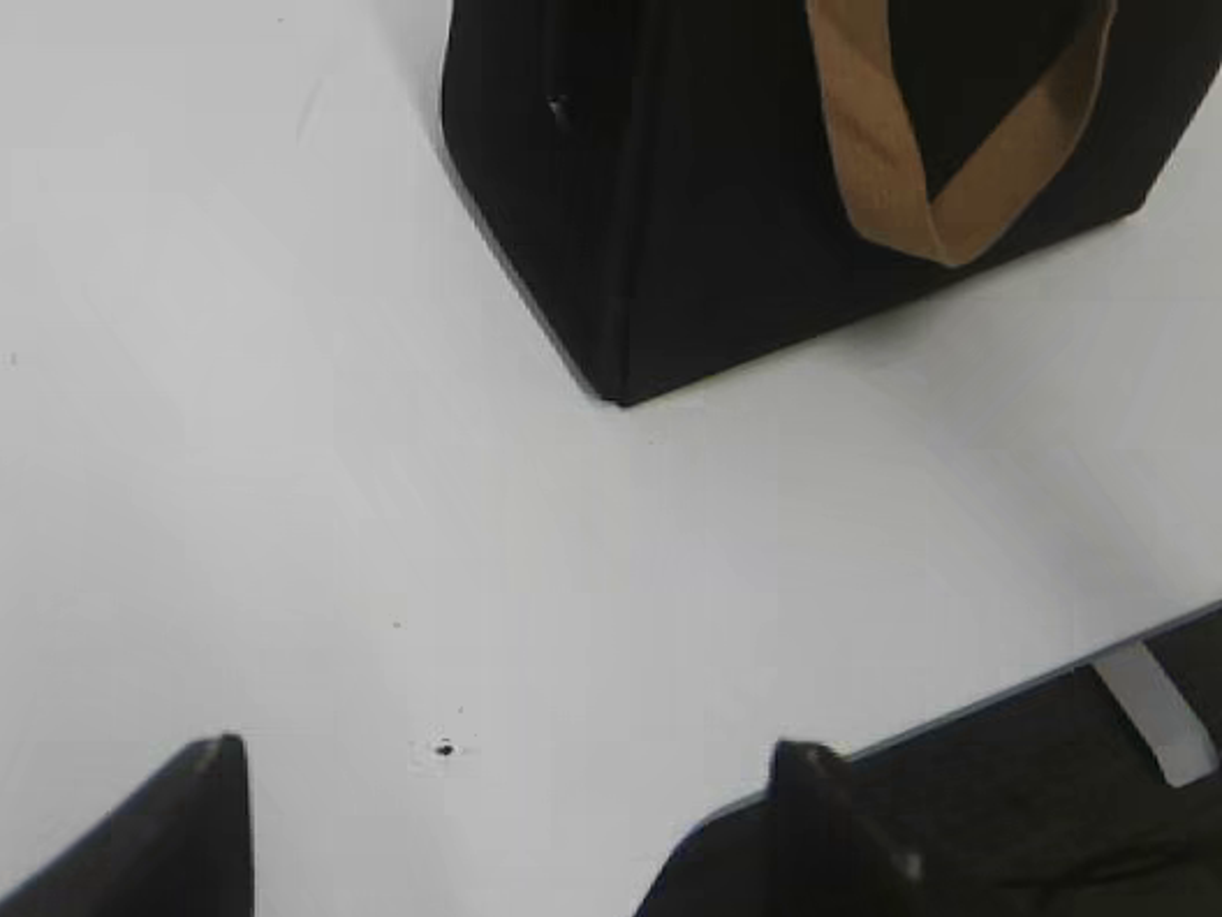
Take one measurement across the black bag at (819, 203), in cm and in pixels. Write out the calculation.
Physical span ≈ 27.5 cm
Edges: (473, 203), (1142, 203)
Apparent span = 1142 - 473 = 669 px
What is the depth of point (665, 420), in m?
0.428
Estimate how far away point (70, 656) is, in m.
0.376
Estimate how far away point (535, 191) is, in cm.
40.6
